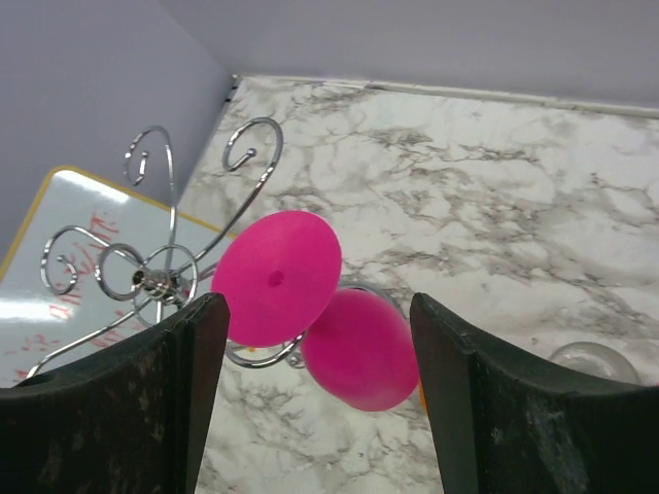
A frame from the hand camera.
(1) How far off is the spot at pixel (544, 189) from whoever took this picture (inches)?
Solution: The spot at pixel (544, 189) sits about 19 inches away.
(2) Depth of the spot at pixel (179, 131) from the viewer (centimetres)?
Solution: I'd say 80 centimetres.
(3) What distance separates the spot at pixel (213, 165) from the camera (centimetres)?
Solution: Approximately 77 centimetres.
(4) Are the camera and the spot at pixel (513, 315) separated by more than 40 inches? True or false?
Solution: false
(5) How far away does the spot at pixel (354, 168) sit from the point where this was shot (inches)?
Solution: Maybe 24 inches.
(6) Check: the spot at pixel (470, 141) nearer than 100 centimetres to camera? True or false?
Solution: true
